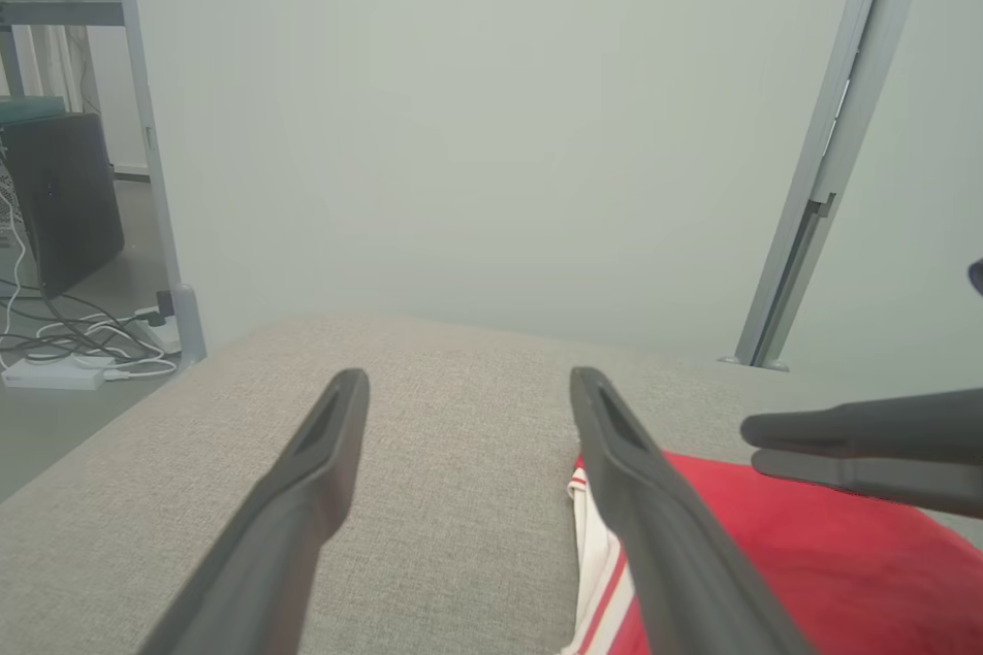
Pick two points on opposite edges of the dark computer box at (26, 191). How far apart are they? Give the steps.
Actual size ≈ 40.7 cm
Opposite edges: (15, 123), (43, 292)
Size in the image = √((43 - 15)² + (292 - 123)²) = 171 px
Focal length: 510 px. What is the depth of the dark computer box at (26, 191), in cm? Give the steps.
Distance from the camera = focal length · actual size / size in the image = 510 · 40.7 / 171 = 121.4 cm
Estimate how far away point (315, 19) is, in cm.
66.9
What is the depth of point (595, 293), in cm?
77.6
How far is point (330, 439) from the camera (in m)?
0.083
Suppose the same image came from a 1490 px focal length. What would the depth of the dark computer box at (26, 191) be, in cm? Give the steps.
Distance from the camera = focal length · actual size / size in the image = 1490 · 40.7 / 171 = 354.6 cm
